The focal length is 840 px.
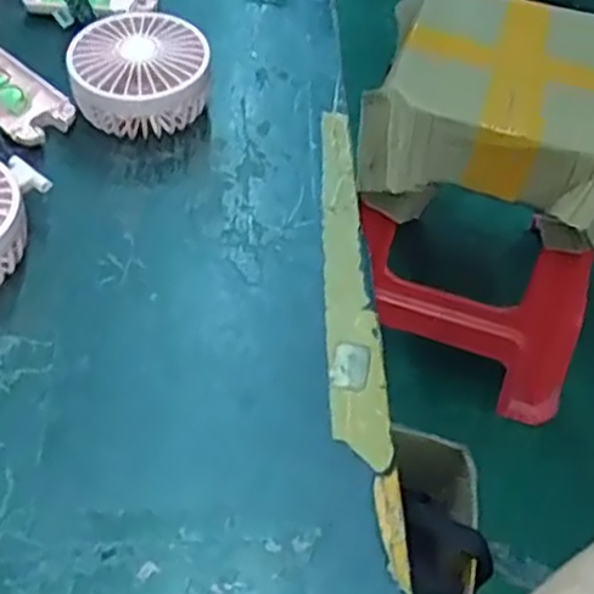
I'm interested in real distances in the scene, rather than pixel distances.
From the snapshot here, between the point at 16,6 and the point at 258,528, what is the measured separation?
44.1 centimetres

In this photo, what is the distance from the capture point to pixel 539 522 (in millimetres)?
1228

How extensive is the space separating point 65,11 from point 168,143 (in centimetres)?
13.8

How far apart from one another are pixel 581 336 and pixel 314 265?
2.996 ft

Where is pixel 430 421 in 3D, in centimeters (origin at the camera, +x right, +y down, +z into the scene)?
(20.8, 19.3, 132.1)

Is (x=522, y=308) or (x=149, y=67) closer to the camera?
(x=149, y=67)

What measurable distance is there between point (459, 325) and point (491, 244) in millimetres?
396

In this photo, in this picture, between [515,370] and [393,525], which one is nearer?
[393,525]

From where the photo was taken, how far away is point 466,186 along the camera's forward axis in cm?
100.6

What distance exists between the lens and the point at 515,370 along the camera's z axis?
4.064ft

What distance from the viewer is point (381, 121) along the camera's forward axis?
3.356 feet

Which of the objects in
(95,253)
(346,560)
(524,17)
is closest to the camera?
(346,560)

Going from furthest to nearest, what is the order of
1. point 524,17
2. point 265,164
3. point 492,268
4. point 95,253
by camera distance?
point 492,268 > point 524,17 > point 265,164 > point 95,253

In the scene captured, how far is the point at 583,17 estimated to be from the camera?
110.5cm

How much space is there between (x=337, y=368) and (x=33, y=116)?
26.7cm

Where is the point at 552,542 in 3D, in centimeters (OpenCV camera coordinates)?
(36.0, 34.4, 120.6)

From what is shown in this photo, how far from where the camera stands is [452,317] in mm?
1190

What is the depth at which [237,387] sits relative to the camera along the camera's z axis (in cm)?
42.4

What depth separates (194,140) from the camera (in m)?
0.529

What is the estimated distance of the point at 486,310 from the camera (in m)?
1.175

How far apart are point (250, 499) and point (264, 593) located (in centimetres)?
4.2

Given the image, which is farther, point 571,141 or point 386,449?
point 571,141

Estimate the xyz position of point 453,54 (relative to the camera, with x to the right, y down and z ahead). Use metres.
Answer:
(0.204, -0.317, 1.073)
